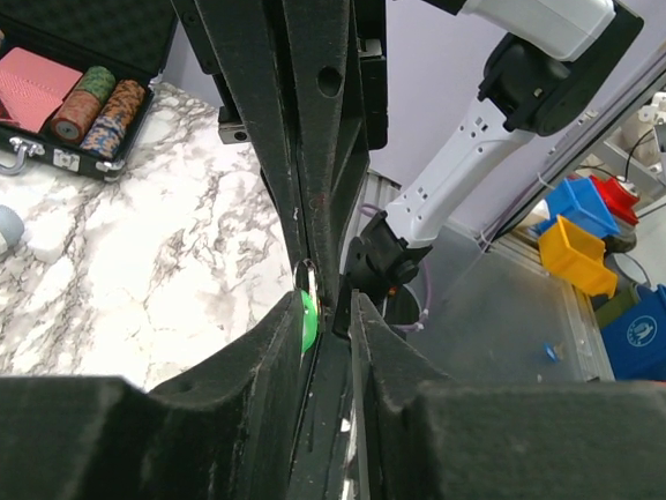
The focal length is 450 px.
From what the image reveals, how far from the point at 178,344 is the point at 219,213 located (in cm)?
22.1

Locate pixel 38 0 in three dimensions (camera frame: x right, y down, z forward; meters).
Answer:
(-0.422, -0.358, 0.652)

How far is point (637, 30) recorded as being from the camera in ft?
1.22

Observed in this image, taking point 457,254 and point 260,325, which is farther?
point 457,254

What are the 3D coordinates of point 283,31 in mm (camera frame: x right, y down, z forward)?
(-16, -72, 148)

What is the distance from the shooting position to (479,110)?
47.5 centimetres

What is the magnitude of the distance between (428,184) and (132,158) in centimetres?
42.1

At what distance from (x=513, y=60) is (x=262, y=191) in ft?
1.41

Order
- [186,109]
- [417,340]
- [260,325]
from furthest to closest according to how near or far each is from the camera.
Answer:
[186,109]
[417,340]
[260,325]

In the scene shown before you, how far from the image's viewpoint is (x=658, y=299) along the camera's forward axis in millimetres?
2064

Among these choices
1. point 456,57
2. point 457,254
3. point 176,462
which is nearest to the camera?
point 176,462

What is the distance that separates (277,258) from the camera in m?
0.66

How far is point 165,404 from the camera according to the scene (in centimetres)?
4.2

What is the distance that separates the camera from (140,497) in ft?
0.13

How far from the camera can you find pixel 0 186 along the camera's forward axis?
53.3 centimetres

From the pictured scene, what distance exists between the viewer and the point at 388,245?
588 mm

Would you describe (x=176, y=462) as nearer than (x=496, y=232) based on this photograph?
Yes

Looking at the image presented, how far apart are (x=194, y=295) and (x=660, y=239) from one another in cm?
292.3

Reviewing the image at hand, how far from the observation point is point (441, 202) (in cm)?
53.3

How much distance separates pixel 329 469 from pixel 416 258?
276 mm

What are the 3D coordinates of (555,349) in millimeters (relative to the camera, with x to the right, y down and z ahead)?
(413, 184, 823)

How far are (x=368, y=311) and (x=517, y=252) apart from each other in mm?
942

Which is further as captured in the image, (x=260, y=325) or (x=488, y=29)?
(x=488, y=29)
